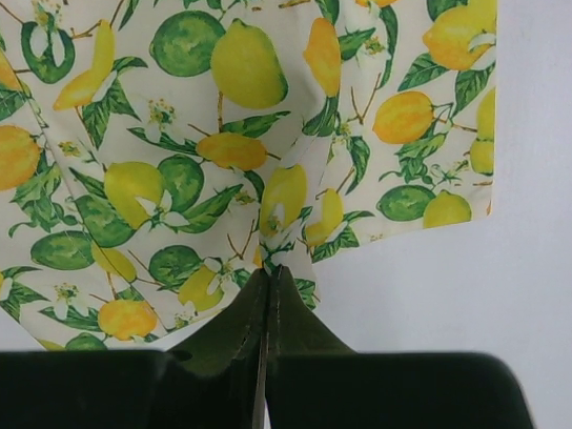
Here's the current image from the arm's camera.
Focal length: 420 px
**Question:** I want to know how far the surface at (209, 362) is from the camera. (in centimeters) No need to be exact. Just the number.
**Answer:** 7

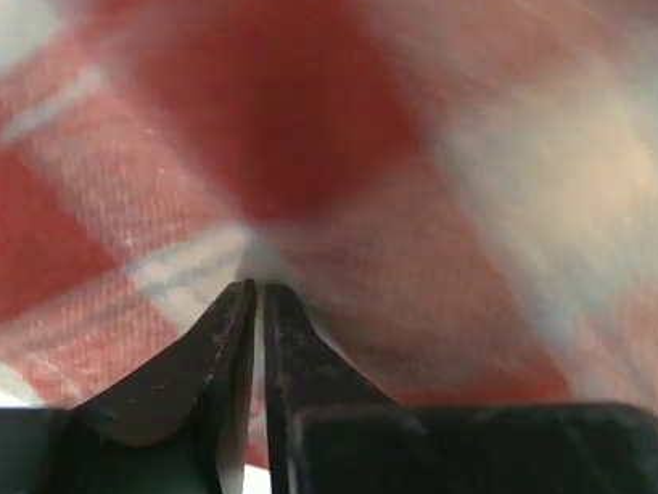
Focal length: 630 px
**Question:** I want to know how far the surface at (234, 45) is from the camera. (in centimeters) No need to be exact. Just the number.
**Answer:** 12

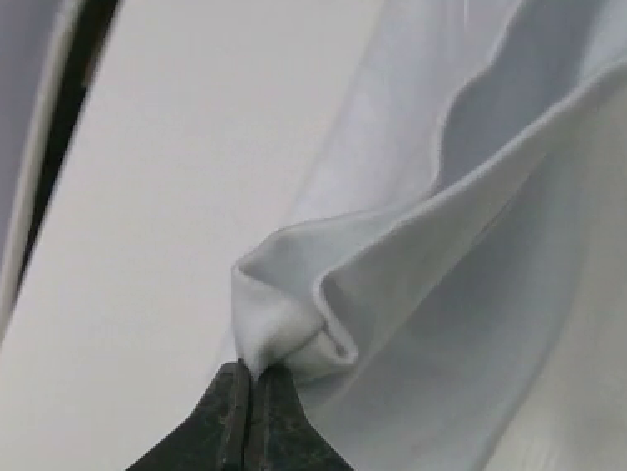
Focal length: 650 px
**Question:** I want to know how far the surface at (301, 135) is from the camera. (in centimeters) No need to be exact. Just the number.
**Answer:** 45

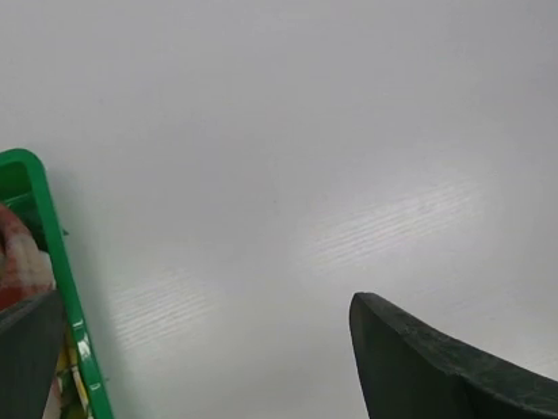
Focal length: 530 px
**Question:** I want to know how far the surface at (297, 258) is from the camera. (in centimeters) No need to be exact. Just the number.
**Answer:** 45

